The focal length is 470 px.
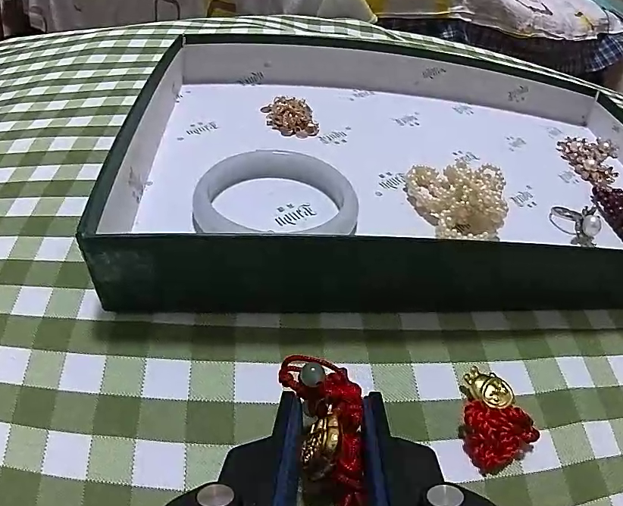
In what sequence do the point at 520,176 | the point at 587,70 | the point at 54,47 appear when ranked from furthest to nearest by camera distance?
the point at 587,70 > the point at 54,47 > the point at 520,176

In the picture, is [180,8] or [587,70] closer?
[180,8]

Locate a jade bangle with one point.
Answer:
[276,191]

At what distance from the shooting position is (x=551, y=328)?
16.7cm

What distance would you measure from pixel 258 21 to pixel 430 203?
0.334 meters

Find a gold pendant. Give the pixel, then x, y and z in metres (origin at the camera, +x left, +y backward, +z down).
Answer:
(329, 437), at (-0.004, -0.113, 0.047)

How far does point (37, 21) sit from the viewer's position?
1.407 metres

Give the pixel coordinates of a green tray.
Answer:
(408, 282)

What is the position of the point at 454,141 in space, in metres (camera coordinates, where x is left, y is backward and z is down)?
(-0.086, -0.271, -0.069)

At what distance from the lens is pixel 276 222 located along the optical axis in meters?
0.193

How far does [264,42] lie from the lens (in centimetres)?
29.0

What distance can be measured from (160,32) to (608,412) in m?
0.429

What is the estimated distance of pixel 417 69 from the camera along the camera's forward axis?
12.15 inches

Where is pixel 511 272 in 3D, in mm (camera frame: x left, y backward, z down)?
(-70, -153, 6)

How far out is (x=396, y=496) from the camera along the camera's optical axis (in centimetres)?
7.6

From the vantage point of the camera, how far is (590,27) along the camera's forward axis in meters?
1.088

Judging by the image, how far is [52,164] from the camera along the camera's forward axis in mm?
217

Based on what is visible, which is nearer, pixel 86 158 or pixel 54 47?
pixel 86 158

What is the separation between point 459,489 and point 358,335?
0.083 meters

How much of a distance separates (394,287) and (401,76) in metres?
0.211
